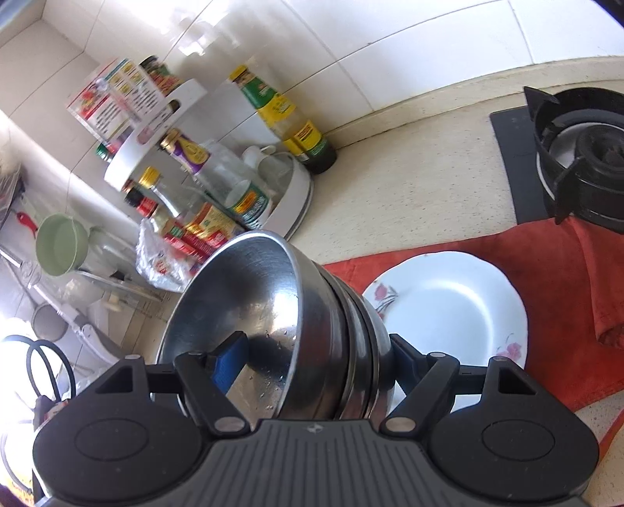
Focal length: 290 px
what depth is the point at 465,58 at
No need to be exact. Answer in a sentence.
The point at 465,58 sits 0.34 m from the camera.
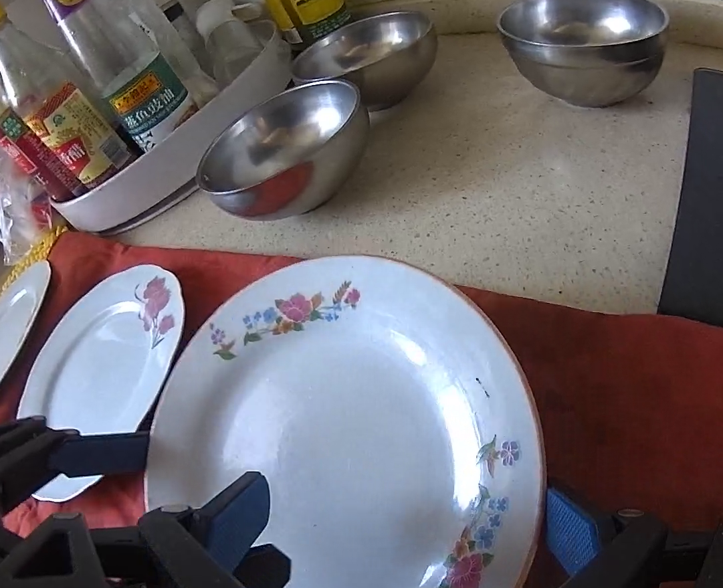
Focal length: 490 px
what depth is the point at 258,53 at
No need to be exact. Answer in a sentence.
The point at 258,53 sits 0.42 m from the camera.
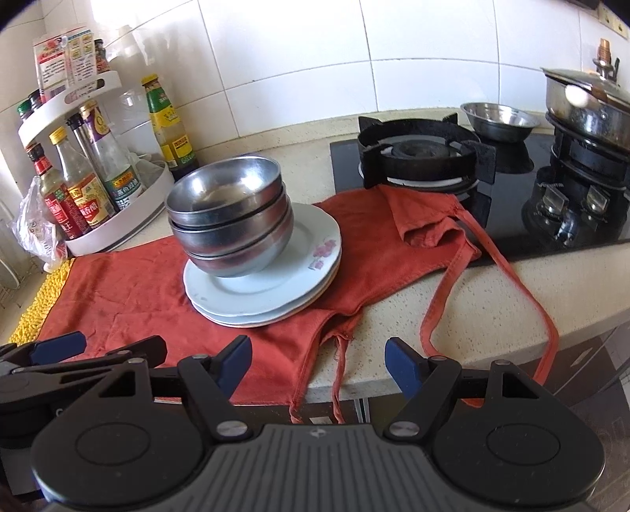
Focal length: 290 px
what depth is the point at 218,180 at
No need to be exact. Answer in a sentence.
The point at 218,180 sits 0.29 m from the camera.
